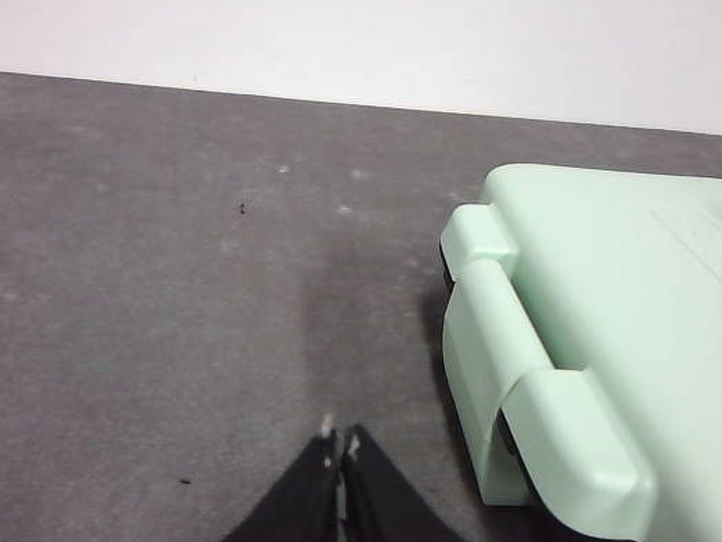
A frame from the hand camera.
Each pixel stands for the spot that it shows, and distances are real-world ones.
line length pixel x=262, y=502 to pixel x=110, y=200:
39 centimeters.
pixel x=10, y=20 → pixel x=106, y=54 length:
9 centimeters.
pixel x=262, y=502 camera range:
9 centimeters.
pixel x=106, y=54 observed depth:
64 centimeters.
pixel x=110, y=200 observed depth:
43 centimeters.
